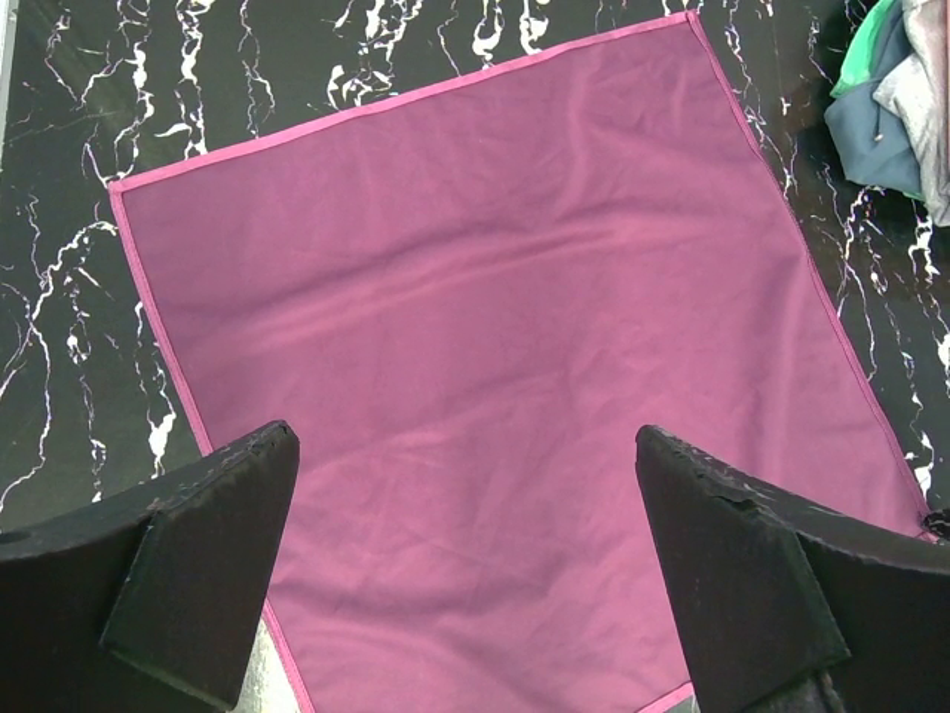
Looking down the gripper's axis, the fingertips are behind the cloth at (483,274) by 24cm.
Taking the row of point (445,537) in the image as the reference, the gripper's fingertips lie above it.
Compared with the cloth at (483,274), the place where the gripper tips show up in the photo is lower.
